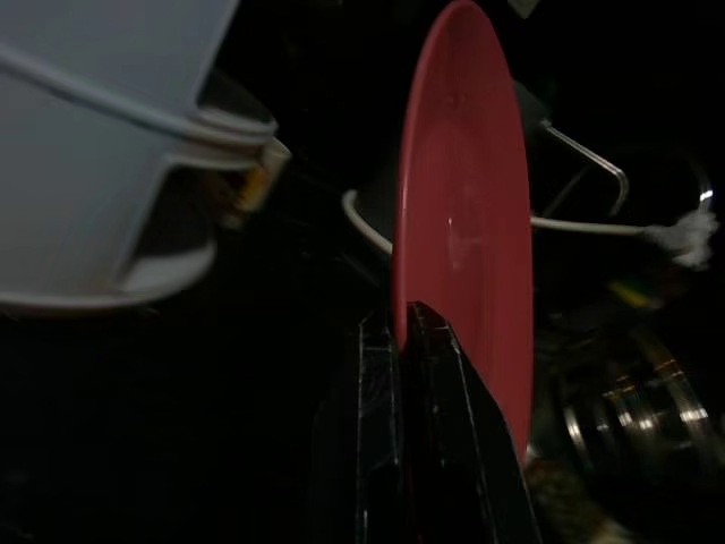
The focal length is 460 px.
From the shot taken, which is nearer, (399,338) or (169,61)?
(399,338)

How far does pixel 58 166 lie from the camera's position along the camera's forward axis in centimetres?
18.9

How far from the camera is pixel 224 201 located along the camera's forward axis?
0.420 m

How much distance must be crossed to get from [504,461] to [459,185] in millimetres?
153

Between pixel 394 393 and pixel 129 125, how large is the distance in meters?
0.177

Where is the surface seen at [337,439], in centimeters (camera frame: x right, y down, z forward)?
(-0.5, 2.6, 6.9)

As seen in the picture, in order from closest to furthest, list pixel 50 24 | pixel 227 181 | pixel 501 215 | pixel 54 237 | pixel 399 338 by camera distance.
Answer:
pixel 399 338 → pixel 50 24 → pixel 54 237 → pixel 501 215 → pixel 227 181

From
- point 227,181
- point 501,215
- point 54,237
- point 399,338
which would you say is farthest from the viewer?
point 227,181

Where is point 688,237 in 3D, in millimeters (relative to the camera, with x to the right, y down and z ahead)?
(357, -33, 513)

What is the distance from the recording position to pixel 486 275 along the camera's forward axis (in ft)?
0.774

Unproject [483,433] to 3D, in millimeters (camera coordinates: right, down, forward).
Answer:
(17, 25, 70)

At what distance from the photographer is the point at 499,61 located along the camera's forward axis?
189 mm

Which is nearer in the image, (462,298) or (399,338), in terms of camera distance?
(399,338)

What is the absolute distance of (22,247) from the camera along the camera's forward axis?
0.655 feet

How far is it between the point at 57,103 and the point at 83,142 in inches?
0.65

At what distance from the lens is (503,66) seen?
0.191 metres

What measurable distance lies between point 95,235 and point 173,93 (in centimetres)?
7.6

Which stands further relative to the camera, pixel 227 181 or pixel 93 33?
pixel 227 181

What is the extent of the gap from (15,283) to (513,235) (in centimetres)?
24.1

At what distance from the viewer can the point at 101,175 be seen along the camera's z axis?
7.83 inches

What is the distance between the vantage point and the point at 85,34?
6.76 inches

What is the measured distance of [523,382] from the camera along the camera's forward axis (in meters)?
0.239
